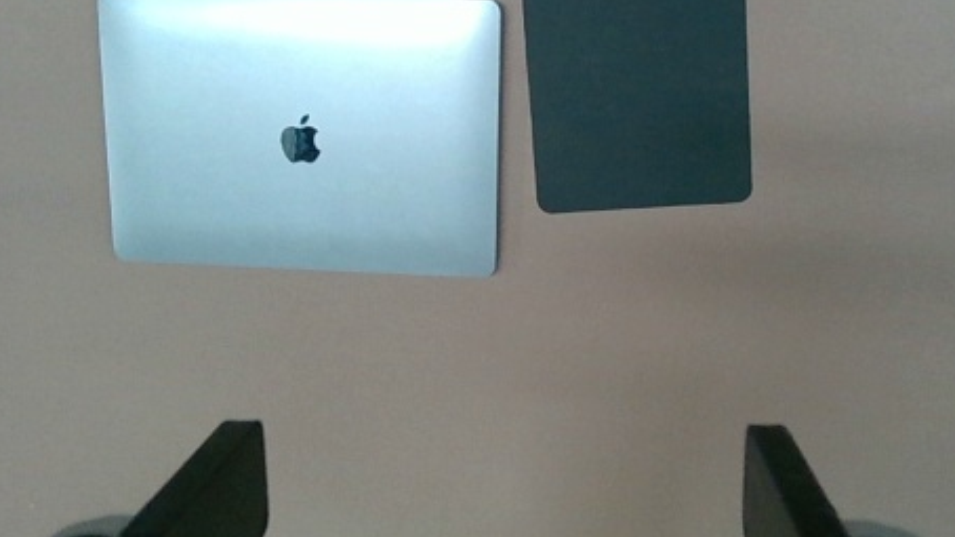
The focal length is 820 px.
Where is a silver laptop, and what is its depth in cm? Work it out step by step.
Location: (289, 129)
Opposite edges: (105, 128), (498, 137)
Apparent size = sqrt((498 - 105)^2 + (137 - 128)^2) = 393 px
Physical size ≈ 30.8 cm
Distance = focal length * physical size / apparent size = 820 * 30.8 / 393 = 64.3 cm
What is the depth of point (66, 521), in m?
0.695
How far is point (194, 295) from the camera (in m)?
0.658
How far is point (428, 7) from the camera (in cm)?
60.4
